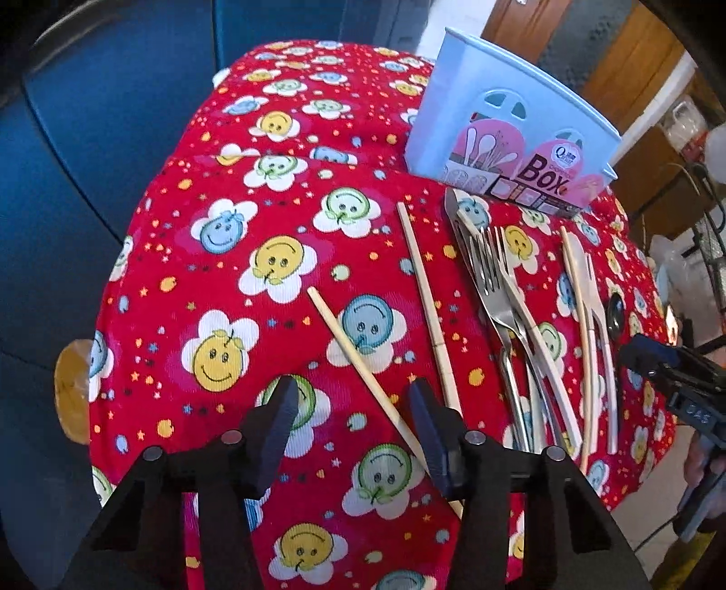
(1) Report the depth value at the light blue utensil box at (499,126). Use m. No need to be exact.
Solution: 0.13 meters.
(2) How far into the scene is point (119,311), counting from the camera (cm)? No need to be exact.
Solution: 11 centimeters.
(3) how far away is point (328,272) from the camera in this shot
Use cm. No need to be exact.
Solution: 14 centimeters.
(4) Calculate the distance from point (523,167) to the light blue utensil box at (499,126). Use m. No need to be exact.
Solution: 0.04 meters.
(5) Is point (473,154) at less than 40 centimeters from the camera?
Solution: Yes.
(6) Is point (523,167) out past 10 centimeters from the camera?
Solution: Yes.
